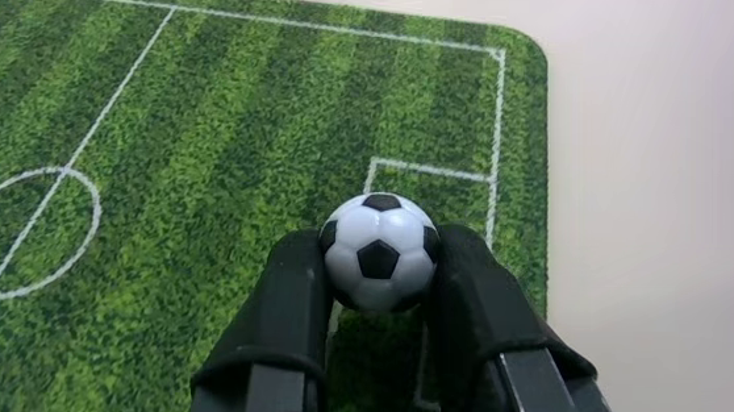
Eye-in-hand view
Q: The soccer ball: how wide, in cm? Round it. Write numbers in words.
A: two centimetres
